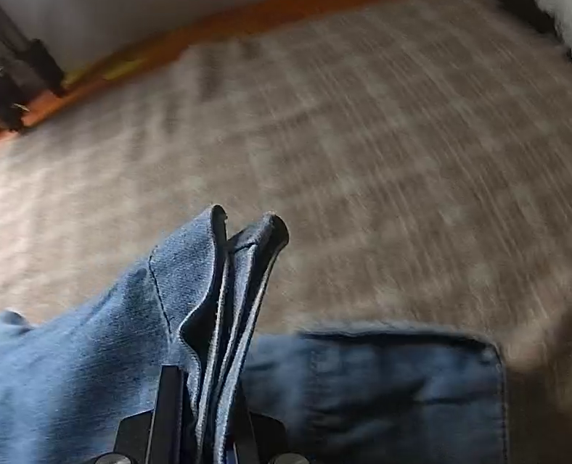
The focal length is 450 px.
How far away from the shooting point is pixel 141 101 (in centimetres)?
35.8

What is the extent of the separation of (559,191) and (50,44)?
0.477 meters

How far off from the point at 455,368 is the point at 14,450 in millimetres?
198

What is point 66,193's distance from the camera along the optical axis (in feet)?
1.025

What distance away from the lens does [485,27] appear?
1.058ft

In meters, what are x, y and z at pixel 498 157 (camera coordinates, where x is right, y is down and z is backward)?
(0.130, -0.045, -0.249)

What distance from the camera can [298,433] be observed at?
0.487 ft

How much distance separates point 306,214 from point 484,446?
15.8 centimetres

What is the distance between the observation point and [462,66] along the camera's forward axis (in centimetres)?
30.0

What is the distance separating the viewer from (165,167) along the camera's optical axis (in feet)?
0.989

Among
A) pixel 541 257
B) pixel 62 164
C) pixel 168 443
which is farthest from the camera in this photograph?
pixel 62 164

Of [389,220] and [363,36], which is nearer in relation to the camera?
[389,220]

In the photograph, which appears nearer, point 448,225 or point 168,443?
point 168,443

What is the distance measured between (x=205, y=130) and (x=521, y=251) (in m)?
0.224

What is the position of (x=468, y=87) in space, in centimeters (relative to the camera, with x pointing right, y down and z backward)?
(13.2, -10.0, -28.6)

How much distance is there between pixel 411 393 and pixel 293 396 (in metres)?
0.043

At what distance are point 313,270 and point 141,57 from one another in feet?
1.003

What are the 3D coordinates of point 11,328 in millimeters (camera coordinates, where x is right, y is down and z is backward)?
(-168, 60, -236)

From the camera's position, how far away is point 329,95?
30.8cm

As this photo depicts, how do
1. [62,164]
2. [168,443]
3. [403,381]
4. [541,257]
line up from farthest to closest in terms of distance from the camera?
[62,164] > [541,257] > [403,381] > [168,443]

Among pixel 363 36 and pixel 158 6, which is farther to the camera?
pixel 158 6

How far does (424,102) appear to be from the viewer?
28.6cm

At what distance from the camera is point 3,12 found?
323mm
